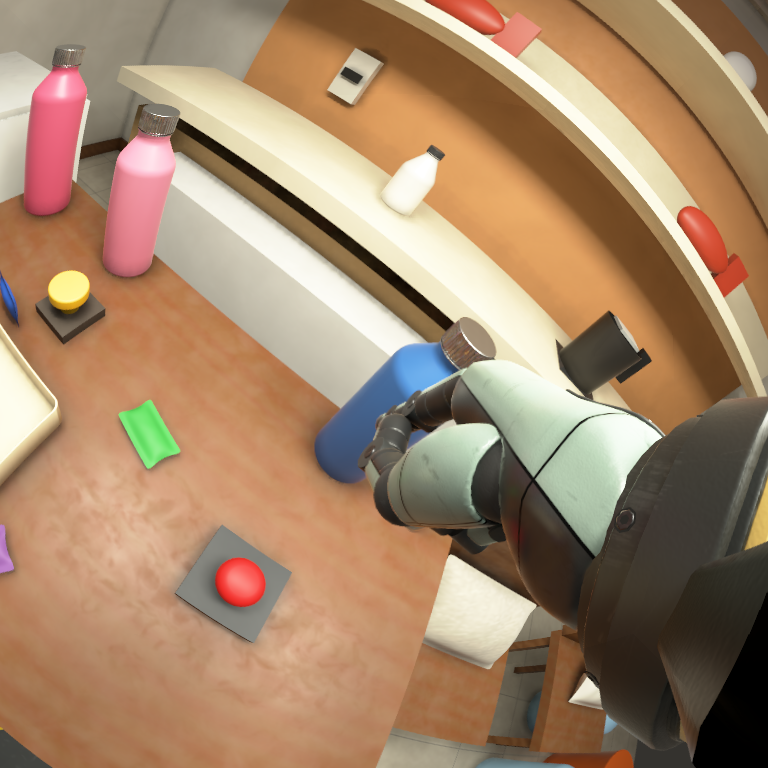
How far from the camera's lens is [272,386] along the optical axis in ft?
1.975

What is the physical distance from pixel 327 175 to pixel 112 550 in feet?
3.178

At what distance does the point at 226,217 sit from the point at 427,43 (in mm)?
1041

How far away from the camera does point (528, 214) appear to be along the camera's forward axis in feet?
4.241

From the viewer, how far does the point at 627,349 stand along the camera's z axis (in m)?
0.931

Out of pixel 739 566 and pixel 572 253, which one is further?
pixel 572 253

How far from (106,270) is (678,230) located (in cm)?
139.8

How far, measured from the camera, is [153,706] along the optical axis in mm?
242

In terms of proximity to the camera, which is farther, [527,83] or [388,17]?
[388,17]

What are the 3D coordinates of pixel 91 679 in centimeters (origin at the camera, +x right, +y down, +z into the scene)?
(-32.2, 32.6, 21.8)

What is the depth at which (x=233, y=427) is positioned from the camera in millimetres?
519

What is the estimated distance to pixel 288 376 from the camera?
0.634 metres

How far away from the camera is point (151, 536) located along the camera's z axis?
0.365m

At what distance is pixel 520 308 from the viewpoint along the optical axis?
3.732 ft

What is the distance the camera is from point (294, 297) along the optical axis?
3.186 ft

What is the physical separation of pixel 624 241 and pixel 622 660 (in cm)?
162.2

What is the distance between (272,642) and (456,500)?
441mm

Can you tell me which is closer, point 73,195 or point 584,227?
point 73,195

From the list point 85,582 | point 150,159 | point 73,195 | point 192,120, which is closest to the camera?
point 85,582

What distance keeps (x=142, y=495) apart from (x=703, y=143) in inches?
75.88

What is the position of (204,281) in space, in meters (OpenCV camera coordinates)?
(-0.567, -0.324, 1.043)

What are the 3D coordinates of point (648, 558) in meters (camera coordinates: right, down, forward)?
(0.034, 0.022, 0.035)

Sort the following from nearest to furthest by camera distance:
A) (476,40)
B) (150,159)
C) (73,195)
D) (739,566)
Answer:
1. (739,566)
2. (150,159)
3. (73,195)
4. (476,40)
